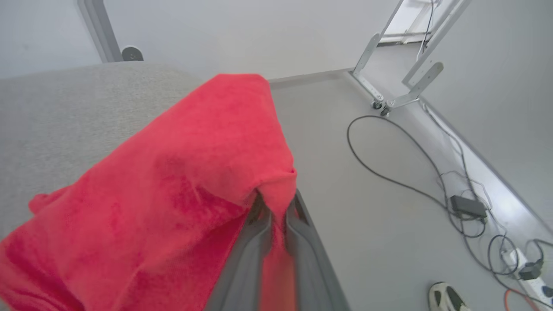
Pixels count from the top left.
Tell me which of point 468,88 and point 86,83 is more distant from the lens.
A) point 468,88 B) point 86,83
A
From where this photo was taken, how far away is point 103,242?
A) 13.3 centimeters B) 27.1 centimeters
A
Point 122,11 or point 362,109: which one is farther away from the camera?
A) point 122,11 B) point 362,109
B
